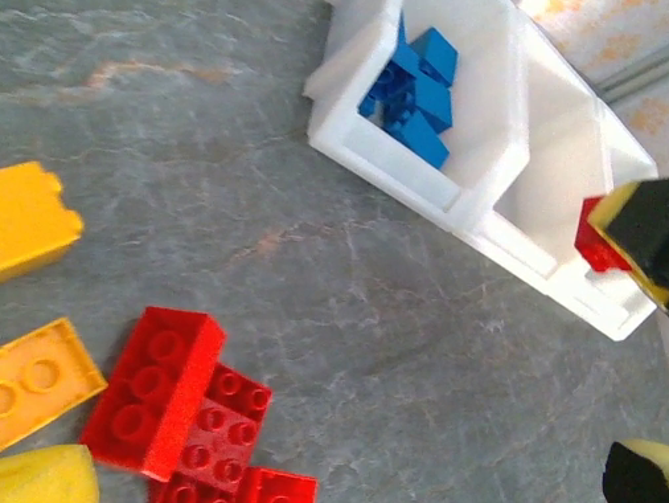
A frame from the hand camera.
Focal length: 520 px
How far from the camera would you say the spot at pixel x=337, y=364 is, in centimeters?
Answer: approx. 29.1 centimeters
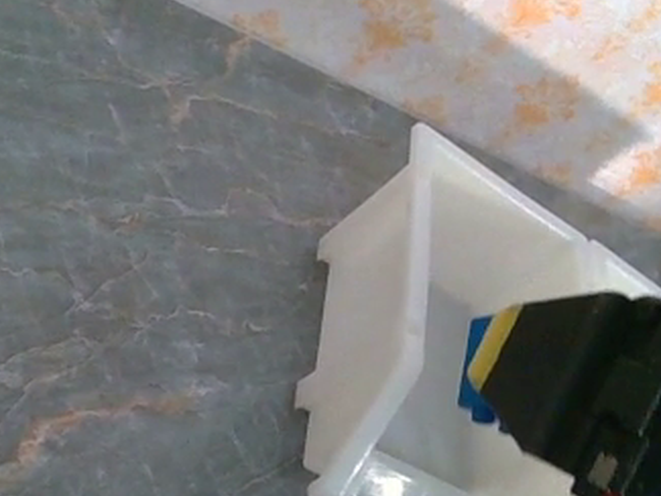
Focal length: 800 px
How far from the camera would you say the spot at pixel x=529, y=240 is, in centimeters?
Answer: approx. 43.5 centimeters
